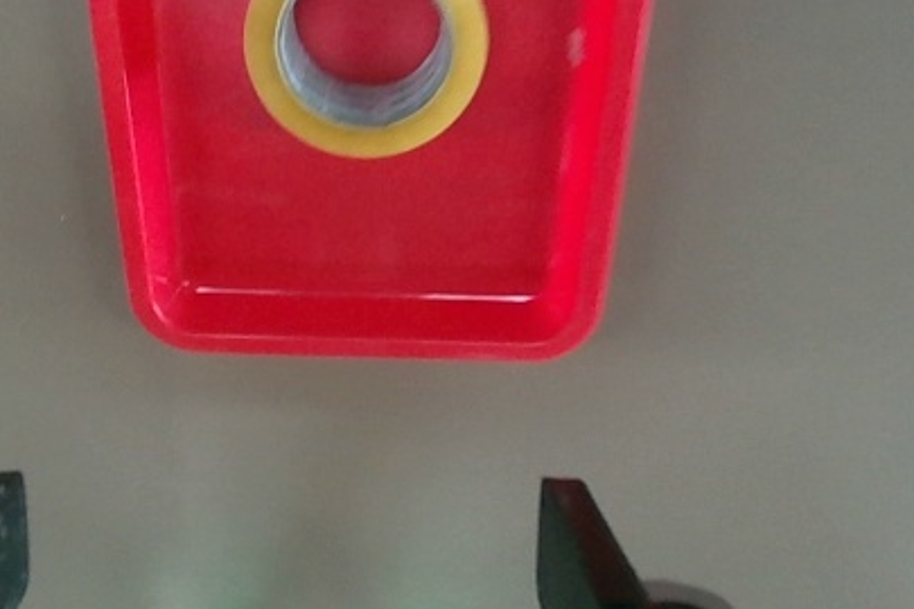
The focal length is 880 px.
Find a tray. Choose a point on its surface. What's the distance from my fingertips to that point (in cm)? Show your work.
Where the fingertips would meet: pixel (291, 499), depth ≈ 16.4 cm
Tray: pixel (152, 43), depth ≈ 45.5 cm
Ahead = object depth − fingertip depth = 45.5 − 16.4 = 29.1 cm
Right of the fingertips ≈ -9.2 cm
Down from the fingertips ≈ -13.2 cm
Distance = √(ahead² + right² + down²) = √(29.1² + (-9.2)² + (-13.2)²) = 33.3 cm
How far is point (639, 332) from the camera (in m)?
0.524
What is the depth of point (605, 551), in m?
0.123
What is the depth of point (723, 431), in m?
0.556
